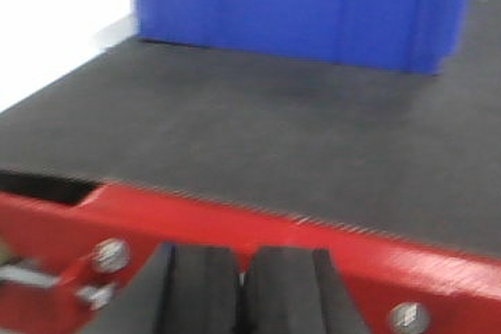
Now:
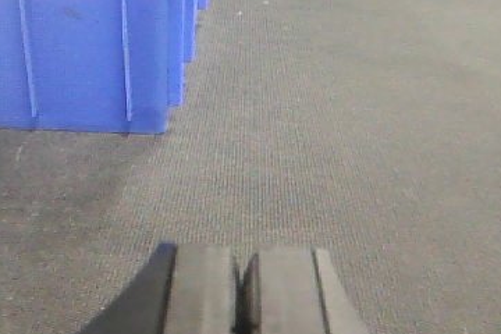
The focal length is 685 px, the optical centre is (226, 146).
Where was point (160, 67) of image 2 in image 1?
[445, 23]
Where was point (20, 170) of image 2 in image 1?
[340, 85]
